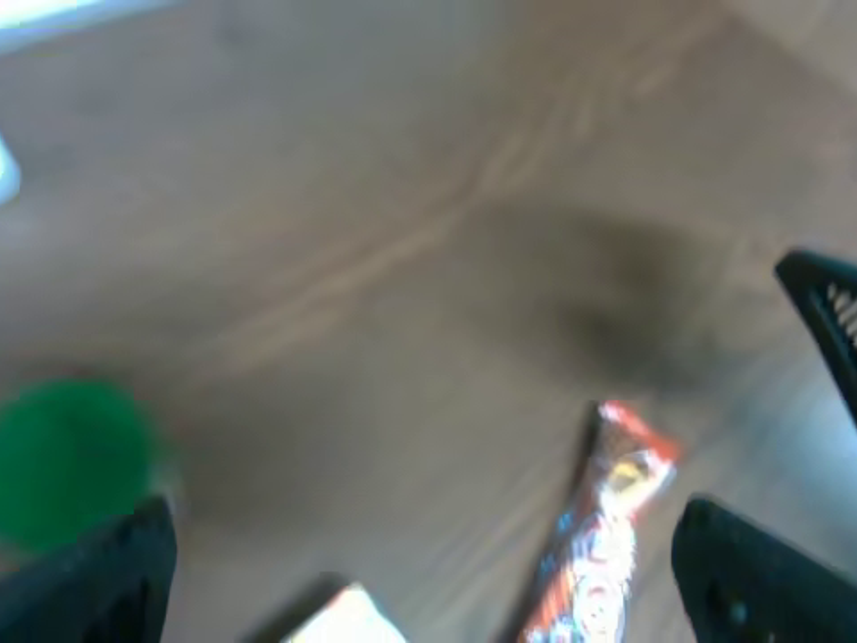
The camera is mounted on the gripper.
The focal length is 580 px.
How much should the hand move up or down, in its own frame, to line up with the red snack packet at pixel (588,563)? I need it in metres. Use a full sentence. The up/down move of the end effector in its own frame that lines it up with the red snack packet at pixel (588,563) is 0.180 m down.
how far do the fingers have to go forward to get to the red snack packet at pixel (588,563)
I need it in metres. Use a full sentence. The gripper's remaining advance to be level with the red snack packet at pixel (588,563) is 0.151 m.
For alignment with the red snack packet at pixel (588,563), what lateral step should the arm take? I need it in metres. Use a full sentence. The off-center distance of the red snack packet at pixel (588,563) from the gripper centerline is 0.089 m right.
